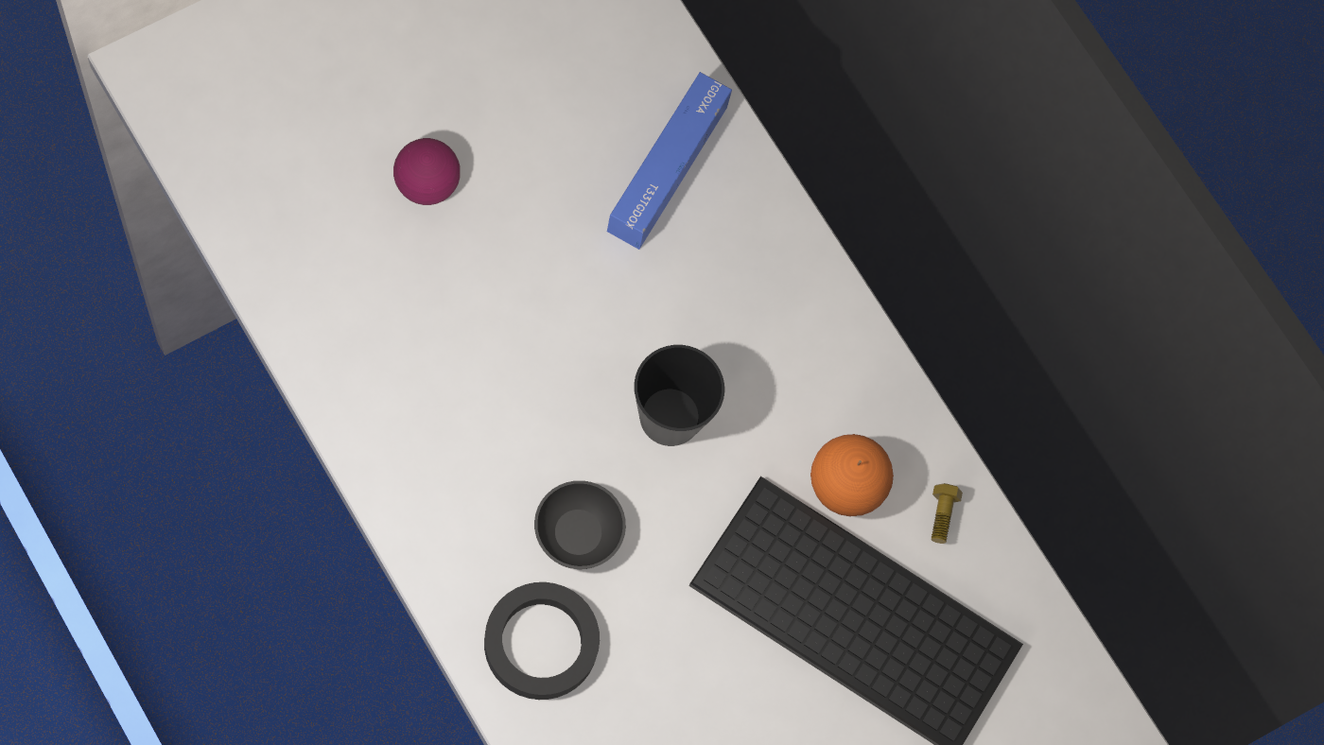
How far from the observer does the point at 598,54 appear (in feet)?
8.434

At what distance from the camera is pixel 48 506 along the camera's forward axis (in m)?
3.302

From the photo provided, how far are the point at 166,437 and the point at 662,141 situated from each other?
3.702 ft

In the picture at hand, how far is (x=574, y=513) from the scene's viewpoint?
2.407 metres

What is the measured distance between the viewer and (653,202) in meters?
2.473

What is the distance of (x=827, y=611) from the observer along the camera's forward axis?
7.827 ft

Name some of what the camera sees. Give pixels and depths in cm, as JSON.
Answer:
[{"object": "ball", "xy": [426, 171], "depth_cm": 244.2}, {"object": "cup", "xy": [677, 393], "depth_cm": 245.6}]

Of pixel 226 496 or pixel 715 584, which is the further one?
pixel 226 496

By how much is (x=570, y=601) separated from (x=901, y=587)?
1.054 feet

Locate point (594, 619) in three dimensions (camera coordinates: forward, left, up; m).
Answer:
(2.354, 0.064, -0.234)

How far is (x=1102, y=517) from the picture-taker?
9.162 feet

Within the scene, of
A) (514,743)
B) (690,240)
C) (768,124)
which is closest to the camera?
(514,743)

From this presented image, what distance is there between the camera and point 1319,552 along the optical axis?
235.5 cm

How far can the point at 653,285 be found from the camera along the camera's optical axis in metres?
2.495

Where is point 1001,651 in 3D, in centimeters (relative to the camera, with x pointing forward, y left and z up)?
(238.9, -32.6, -26.9)

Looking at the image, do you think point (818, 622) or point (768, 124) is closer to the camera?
point (818, 622)

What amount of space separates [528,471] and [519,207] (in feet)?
0.911

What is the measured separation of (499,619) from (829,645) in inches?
12.45
